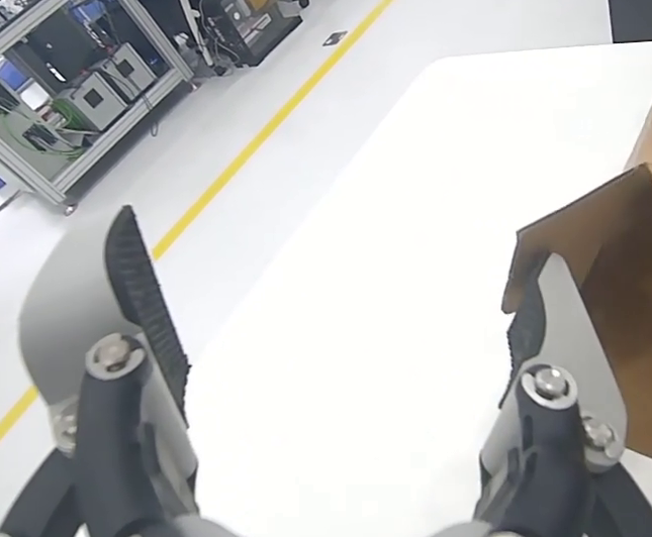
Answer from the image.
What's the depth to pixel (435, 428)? approximately 34.7 centimeters
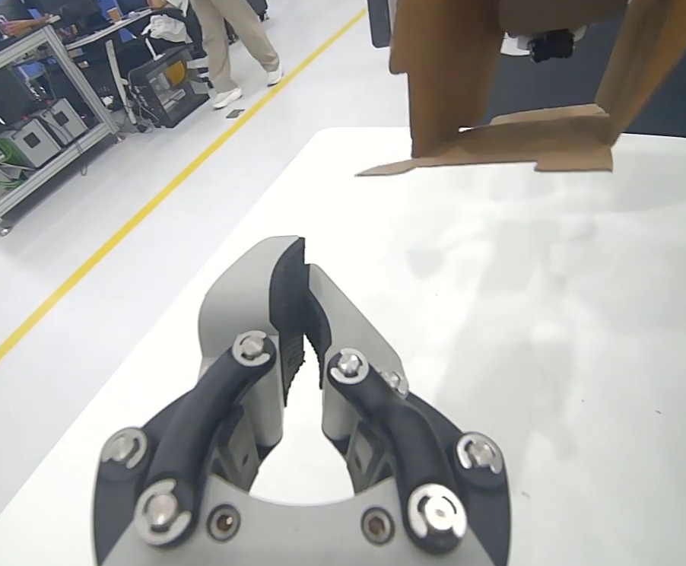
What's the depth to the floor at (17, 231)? approximately 213.3 centimeters
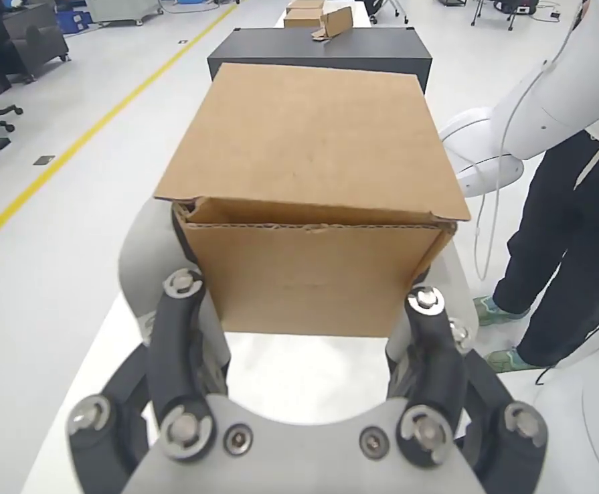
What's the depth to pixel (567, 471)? approximately 32.5 centimeters
